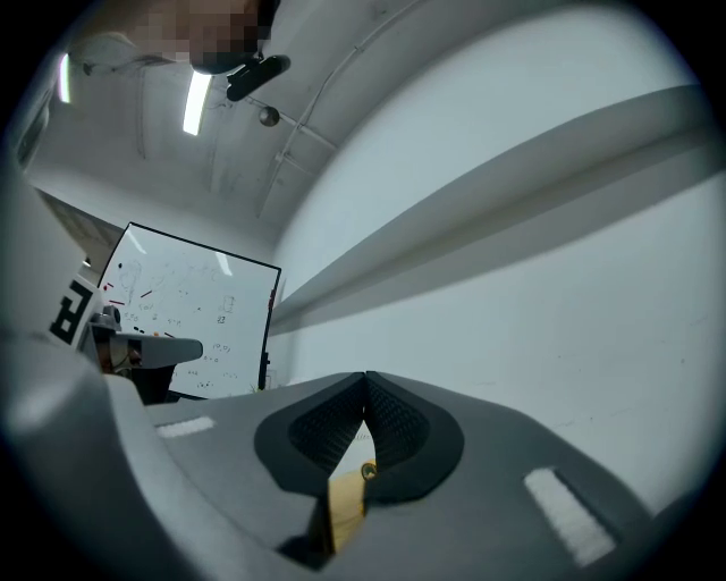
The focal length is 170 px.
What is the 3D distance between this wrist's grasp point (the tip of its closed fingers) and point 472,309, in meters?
0.345

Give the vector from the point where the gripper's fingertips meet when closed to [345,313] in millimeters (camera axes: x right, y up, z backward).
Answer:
(-80, -61, -612)

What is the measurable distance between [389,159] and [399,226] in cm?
30.6

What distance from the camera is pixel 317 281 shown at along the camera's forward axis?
74.2 cm

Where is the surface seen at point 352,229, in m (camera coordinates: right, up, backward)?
(-0.046, 0.192, -0.555)

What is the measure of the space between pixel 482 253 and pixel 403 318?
0.899 feet

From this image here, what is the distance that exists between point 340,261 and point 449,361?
0.451 meters

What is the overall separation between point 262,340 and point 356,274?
2.288 feet

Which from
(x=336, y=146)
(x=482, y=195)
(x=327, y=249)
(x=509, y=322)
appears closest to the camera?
(x=509, y=322)

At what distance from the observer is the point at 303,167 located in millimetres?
1568

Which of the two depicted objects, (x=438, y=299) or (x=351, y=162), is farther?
(x=351, y=162)

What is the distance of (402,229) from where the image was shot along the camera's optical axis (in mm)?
437

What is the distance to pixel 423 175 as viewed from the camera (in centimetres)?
36.4

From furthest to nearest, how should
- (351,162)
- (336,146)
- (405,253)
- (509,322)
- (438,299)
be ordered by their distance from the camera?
(336,146) → (351,162) → (405,253) → (438,299) → (509,322)

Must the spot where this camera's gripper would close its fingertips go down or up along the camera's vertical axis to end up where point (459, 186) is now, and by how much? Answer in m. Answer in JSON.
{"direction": "up", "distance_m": 0.264}

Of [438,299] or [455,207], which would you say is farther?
[438,299]

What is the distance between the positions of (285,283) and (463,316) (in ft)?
3.486

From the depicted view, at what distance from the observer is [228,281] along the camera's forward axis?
2.820 feet

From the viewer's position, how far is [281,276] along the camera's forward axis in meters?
1.243

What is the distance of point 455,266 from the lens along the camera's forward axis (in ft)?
1.335

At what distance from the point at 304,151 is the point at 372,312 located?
1827 millimetres

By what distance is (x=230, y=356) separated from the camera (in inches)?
29.26

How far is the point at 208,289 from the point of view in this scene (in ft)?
2.535

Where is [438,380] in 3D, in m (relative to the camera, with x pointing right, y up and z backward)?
(0.171, -0.221, -0.356)

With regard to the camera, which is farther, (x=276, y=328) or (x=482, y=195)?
(x=276, y=328)

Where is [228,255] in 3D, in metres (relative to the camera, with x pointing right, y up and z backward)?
(-0.865, 0.196, -0.898)

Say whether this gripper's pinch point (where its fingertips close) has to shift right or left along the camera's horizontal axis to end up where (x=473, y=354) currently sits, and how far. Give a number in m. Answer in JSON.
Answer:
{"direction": "right", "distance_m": 0.237}
